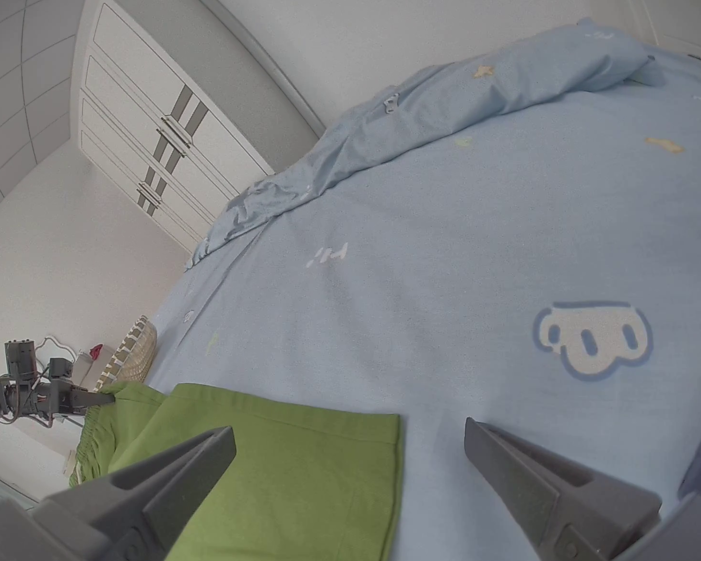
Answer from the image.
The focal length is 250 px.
hey which is further back, the spot at <322, 357> or the spot at <320, 316>
[A] the spot at <320, 316>
[B] the spot at <322, 357>
Answer:
[A]
How far away from the viewer does the spot at <173, 167> sit?
[A] 211.5 cm
[B] 342.7 cm
[C] 130.6 cm
Answer:
[C]
Tell me how far into the scene the spot at <377, 458> sits, measured from the camera.
[A] 9.5 cm
[B] 5.3 cm
[C] 30.7 cm
[D] 17.1 cm
Answer:
[A]
Which is at a greater distance from the camera, the spot at <149, 251> or the spot at <343, 326>?
[A] the spot at <149, 251>
[B] the spot at <343, 326>
Answer:
[A]
what depth is the spot at <196, 393> at
[A] 124.1 cm
[B] 18.3 cm
[C] 34.6 cm
[D] 65.6 cm
Answer:
[B]
